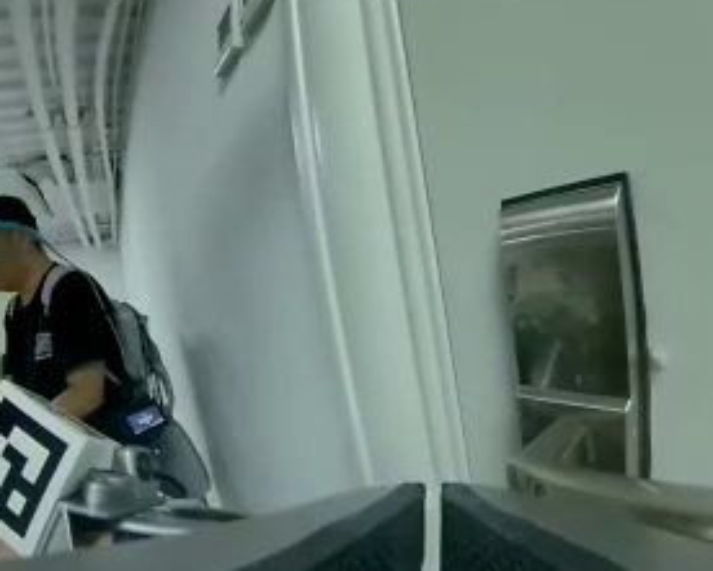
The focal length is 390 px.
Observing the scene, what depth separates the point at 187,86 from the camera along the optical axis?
77.8 centimetres

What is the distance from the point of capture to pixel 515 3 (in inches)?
6.71

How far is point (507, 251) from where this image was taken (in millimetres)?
192

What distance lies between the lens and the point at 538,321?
0.591ft

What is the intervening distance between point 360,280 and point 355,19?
0.200m

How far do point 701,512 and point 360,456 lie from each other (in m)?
0.264

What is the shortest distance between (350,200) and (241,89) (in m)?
0.334

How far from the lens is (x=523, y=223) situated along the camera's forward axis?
0.600 ft

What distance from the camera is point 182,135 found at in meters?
0.848

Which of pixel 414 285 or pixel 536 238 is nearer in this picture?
pixel 536 238

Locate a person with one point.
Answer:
(50, 332)

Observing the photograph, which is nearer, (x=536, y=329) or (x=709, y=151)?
(x=709, y=151)

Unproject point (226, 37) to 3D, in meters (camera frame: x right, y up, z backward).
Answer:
(-0.205, 0.363, -0.528)

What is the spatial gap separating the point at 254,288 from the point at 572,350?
446 mm

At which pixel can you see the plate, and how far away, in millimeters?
(574, 321), 162 millimeters

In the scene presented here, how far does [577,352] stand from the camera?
0.534 ft

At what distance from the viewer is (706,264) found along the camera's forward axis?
11.6 centimetres

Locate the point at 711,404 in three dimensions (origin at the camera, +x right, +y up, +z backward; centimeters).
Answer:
(14.7, -5.1, -11.8)

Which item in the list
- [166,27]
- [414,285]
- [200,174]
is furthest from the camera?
[166,27]
